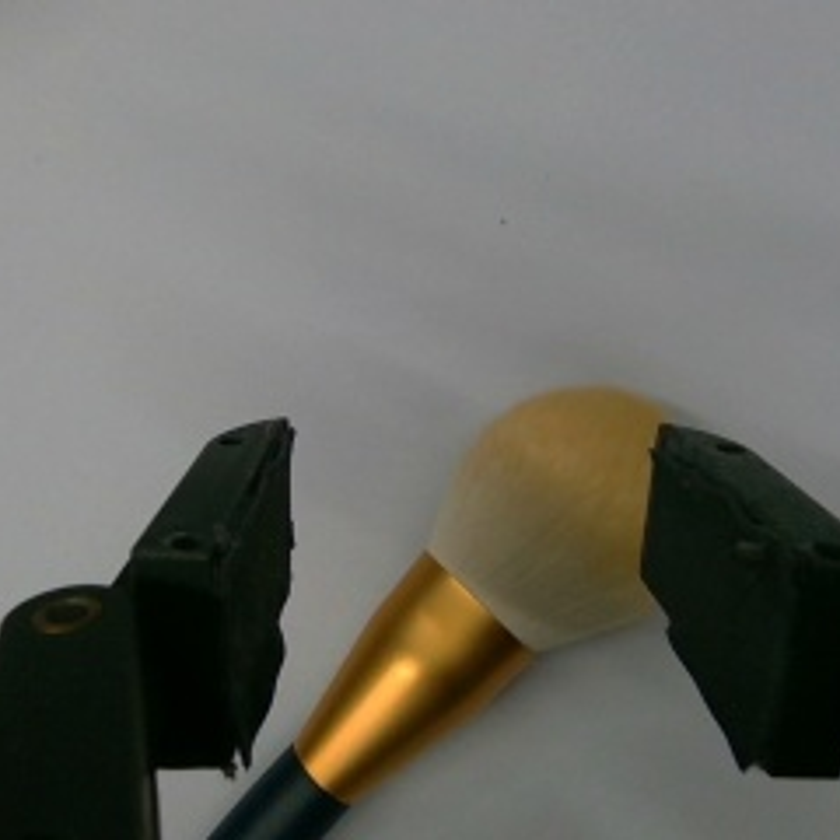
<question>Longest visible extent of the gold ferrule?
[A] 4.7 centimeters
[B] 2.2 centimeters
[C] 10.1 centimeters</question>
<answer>[A] 4.7 centimeters</answer>
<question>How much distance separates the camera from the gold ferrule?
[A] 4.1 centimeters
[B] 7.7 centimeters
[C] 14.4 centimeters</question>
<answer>[C] 14.4 centimeters</answer>
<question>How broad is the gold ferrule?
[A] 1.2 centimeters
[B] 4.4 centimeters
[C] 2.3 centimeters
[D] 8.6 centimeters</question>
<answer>[C] 2.3 centimeters</answer>
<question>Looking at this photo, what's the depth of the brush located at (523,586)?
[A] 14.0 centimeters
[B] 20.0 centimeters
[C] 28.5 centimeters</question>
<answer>[A] 14.0 centimeters</answer>
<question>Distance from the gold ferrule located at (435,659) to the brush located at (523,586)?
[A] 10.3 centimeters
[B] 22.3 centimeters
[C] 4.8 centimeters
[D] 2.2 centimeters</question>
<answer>[D] 2.2 centimeters</answer>
